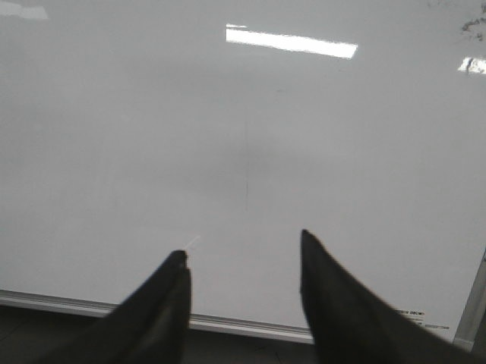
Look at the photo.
[request] hmm, the whiteboard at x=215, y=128... left of my hand or right?
[reply] Left
[request] How much further along its pointing direction must the tool tip go to reach the level of the whiteboard? No need to be exact.
[reply] 9 in
